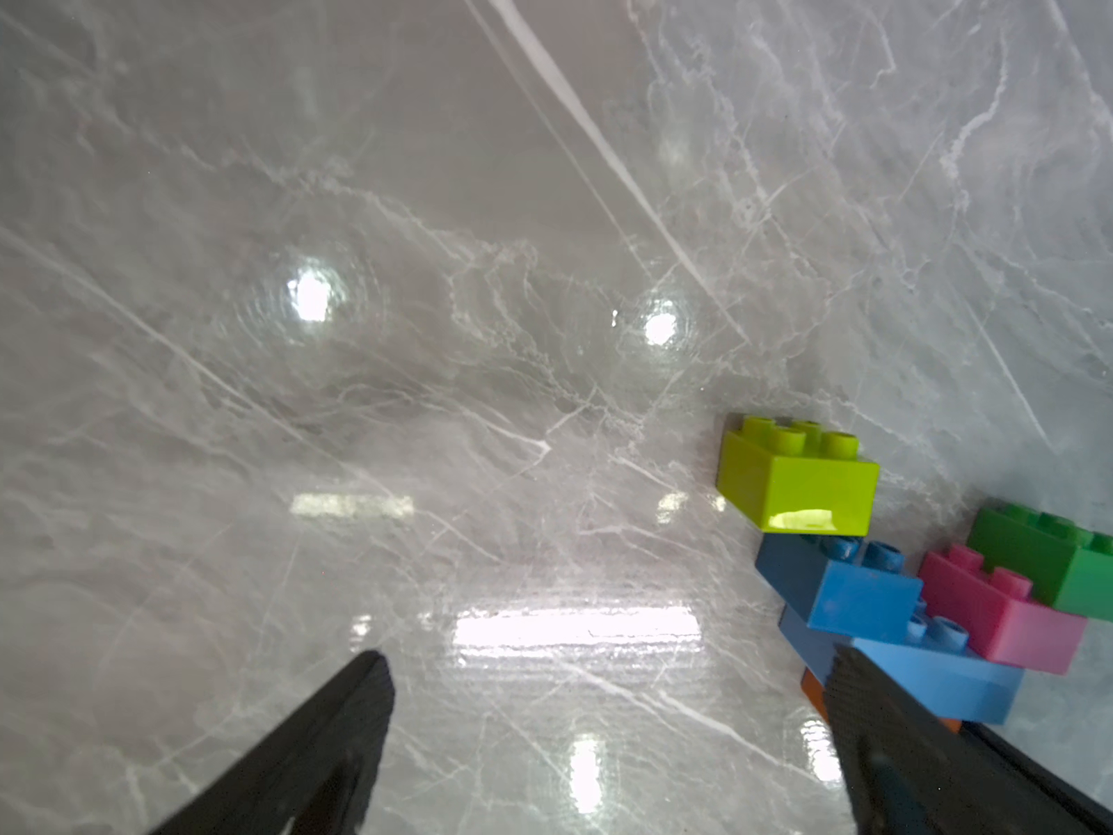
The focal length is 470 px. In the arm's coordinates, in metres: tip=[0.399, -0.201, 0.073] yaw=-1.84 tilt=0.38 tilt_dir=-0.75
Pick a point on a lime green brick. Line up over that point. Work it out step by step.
Lime green brick: at (796, 479)
Where the gripper would land: (581, 555)
Offset right in the image ≈ 0.053 m
Offset up in the image ≈ 0.029 m
Image right, in the arm's axes = (cos(yaw), sin(yaw)) = (cos(-1.84), sin(-1.84)) = (-0.266, -0.964)
Image up, in the arm's axes = (-sin(yaw), cos(yaw)) = (0.964, -0.266)
Move = offset right * image right + offset up * image up = 0.053 * (-0.266, -0.964) + 0.029 * (0.964, -0.266) = (0.014, -0.059) m
Goal = tip + move = (0.399, -0.201) + (0.014, -0.059) = (0.413, -0.260) m
Distance to move = sqrt(0.014^2 + (-0.059)^2) = 0.061 m
Lined up already (within 0.02 m)? 0.061 >= 0.02, so no
